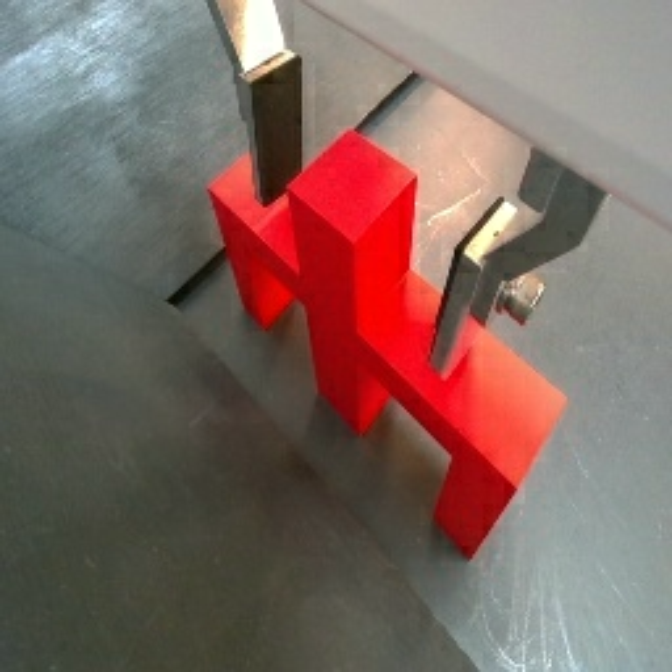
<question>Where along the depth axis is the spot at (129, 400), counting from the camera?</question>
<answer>15.4 cm</answer>
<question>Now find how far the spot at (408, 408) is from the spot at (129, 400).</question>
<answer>10.3 cm</answer>
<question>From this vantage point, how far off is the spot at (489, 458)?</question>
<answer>12.3 cm</answer>
